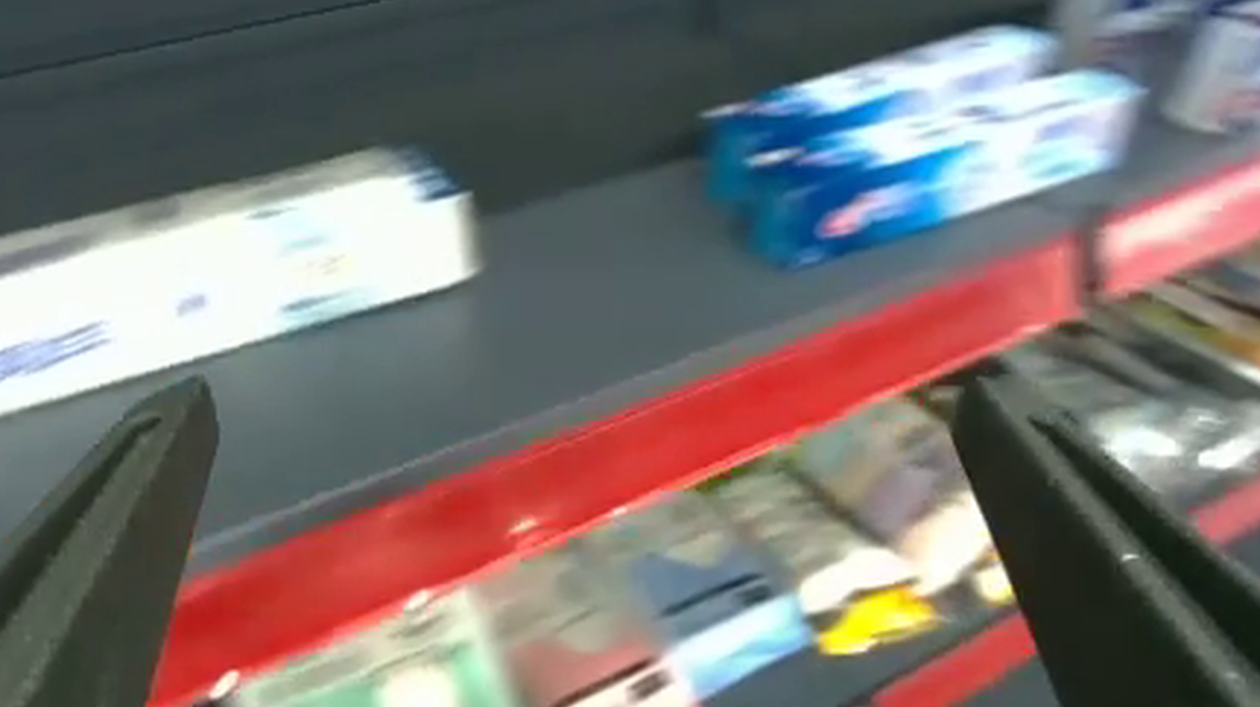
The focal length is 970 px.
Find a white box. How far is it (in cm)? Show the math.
Position in the image: (156, 287)
Edge pixels: (130, 207), (174, 362)
Span in the image = sqrt((174 - 130)^2 + (362 - 207)^2) = 161 px
Physical span: about 6.5 cm
Distance from the camera = focal length * physical span / span in the image = 970 * 6.5 / 161 = 39.2 cm
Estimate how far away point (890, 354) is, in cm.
40.7
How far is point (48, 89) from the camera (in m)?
0.50
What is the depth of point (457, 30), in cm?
58.5
